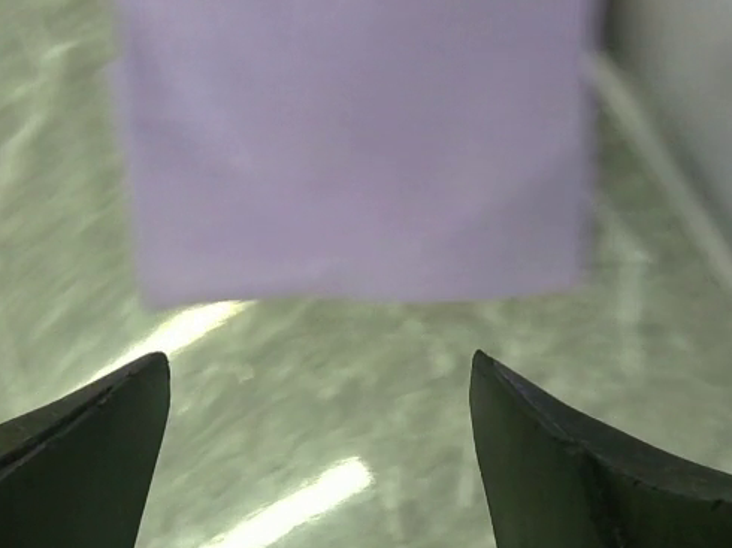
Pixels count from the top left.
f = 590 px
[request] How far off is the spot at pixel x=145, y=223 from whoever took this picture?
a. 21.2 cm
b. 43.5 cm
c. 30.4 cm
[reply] c. 30.4 cm
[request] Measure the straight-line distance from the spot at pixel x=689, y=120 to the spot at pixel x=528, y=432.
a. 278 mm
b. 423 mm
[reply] a. 278 mm
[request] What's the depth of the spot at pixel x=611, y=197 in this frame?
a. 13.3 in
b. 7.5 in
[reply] a. 13.3 in
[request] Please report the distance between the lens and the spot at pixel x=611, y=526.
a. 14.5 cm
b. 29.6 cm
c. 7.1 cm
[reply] c. 7.1 cm
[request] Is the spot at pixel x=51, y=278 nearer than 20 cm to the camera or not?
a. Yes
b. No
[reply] b. No
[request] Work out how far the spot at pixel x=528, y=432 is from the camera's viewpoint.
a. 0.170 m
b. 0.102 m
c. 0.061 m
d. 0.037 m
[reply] b. 0.102 m
